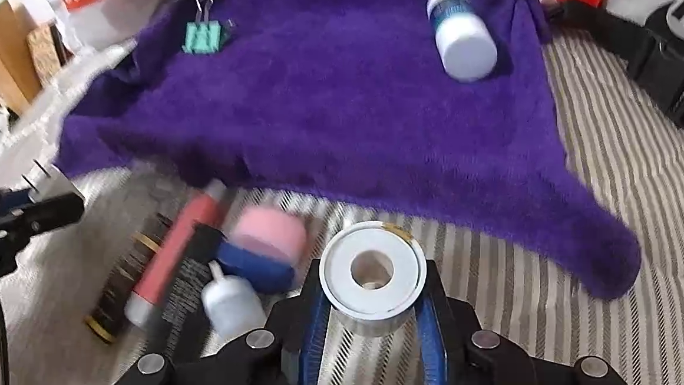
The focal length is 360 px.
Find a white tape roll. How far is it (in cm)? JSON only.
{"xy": [373, 267], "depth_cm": 10.4}
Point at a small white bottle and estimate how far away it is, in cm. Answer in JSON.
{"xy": [465, 44], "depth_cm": 20.4}
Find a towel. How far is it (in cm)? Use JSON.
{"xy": [330, 95], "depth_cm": 22.6}
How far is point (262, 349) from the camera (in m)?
0.07
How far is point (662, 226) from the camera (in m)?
0.15
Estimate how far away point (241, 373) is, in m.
0.06
